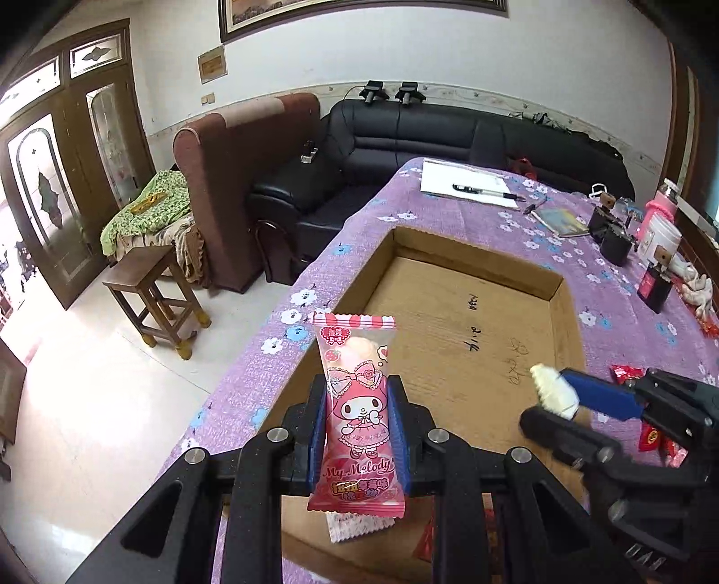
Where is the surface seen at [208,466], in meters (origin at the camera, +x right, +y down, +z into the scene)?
(-0.042, 0.045, 0.061)

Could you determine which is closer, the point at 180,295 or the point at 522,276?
the point at 522,276

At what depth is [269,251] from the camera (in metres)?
1.334

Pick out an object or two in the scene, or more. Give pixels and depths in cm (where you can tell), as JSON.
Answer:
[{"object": "pen", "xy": [462, 188], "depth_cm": 45.0}, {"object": "wooden stool", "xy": [153, 297]}, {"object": "white packet", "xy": [551, 389]}, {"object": "shallow cardboard box", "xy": [557, 288], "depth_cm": 24.3}, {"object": "white cup", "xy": [661, 238]}, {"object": "booklet", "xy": [562, 220], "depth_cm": 38.2}]

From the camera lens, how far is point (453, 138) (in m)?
1.128

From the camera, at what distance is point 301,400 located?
17.8 centimetres

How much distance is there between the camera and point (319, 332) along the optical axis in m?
0.126

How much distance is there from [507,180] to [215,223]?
1.131 metres

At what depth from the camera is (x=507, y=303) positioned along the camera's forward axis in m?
0.256

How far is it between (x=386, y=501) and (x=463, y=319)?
191mm

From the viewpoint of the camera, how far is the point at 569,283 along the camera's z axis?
0.909 ft

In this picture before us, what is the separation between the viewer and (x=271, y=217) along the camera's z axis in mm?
1185

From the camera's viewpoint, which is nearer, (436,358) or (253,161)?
(436,358)

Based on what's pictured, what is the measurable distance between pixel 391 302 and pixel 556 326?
0.574ft

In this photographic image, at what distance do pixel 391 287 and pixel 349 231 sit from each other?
113 millimetres

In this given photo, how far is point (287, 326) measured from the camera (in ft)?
0.791

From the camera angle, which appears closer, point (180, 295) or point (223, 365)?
point (223, 365)

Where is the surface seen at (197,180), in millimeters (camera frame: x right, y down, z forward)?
(-662, -544, 926)
